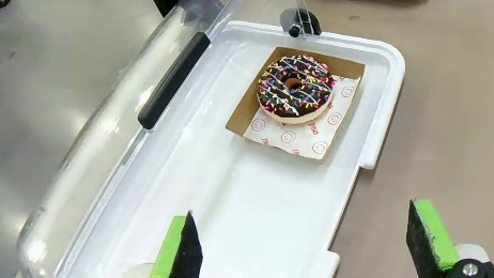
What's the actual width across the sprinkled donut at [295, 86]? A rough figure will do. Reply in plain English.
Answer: 3 inches, roughly.
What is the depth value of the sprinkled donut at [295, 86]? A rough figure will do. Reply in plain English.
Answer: Somewhere near 18 inches.
